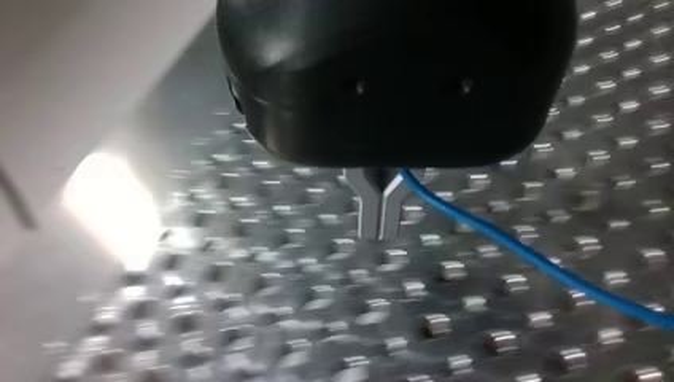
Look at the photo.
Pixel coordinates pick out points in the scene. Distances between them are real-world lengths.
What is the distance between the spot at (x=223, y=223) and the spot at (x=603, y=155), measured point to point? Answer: ~15.0 cm
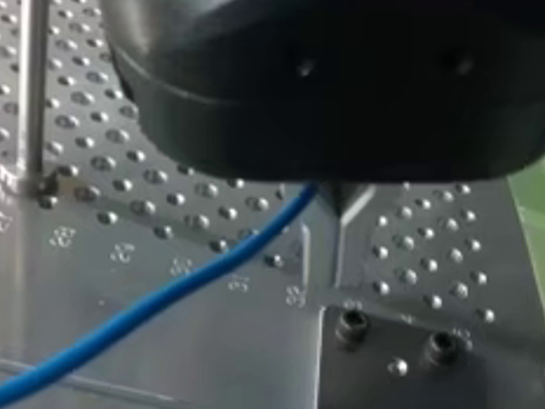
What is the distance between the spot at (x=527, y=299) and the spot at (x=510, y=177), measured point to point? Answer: ~8.7 cm
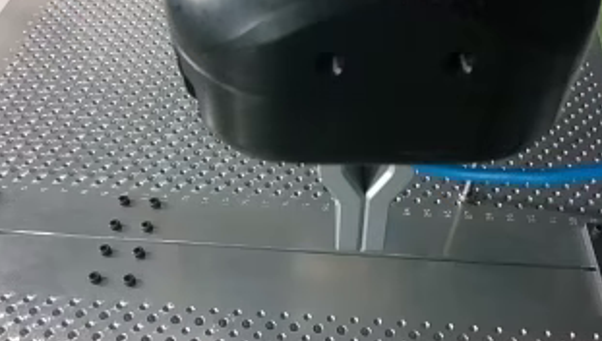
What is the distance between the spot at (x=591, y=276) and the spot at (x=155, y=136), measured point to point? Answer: ~45.7 cm
